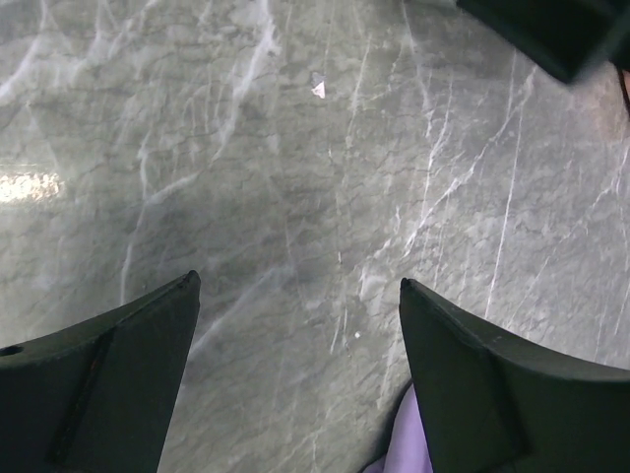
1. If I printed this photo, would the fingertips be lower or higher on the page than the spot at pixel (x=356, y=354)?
higher
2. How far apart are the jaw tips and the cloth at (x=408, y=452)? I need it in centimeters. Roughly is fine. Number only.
19
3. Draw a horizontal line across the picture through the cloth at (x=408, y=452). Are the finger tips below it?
no
